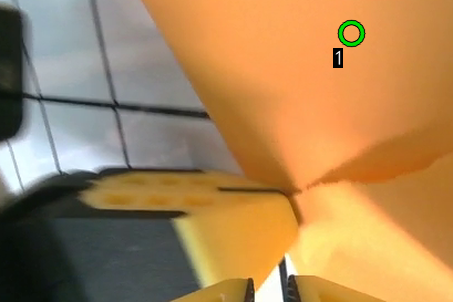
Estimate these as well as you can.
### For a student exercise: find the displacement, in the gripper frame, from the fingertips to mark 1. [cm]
2 centimeters right; 5 centimeters up; 4 centimeters forward

